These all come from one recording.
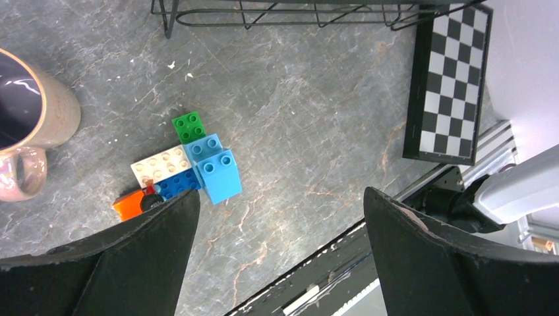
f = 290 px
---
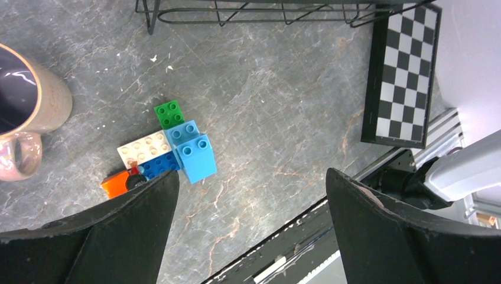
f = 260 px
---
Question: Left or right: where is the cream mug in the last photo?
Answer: left

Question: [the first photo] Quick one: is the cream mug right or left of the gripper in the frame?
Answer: left

